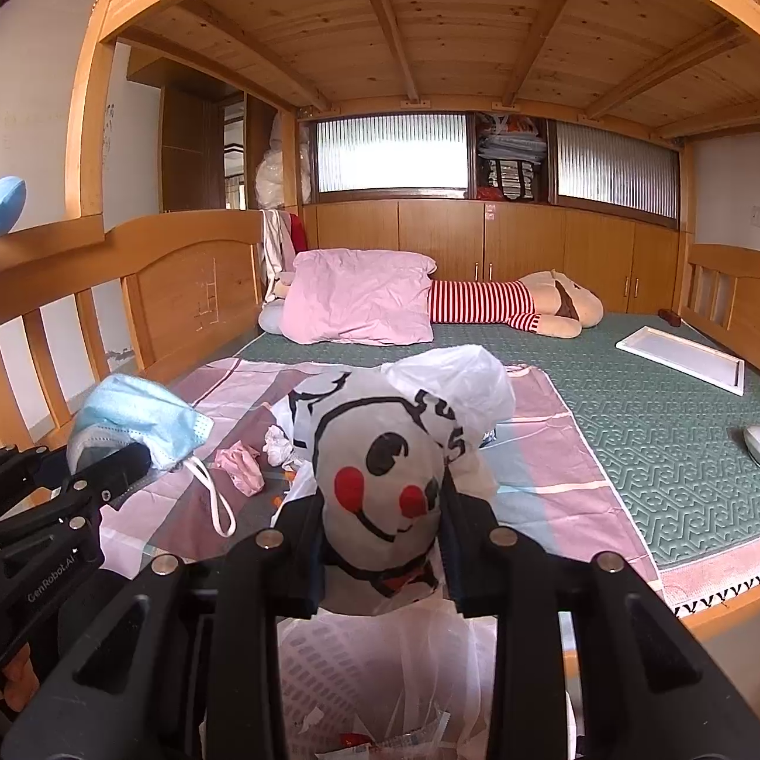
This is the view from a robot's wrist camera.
Q: is the pink pillow at (346, 296) thinner than 36 cm across
Reply YES or NO.
A: NO.
Q: Next, the distance between the pink pillow at (346, 296) and the green mattress at (665, 434). Answer in centimetres.
A: About 100 cm.
Q: Which one's nearer, the green mattress at (665, 434) or the pink pillow at (346, 296)?
A: The green mattress is closer to the camera.
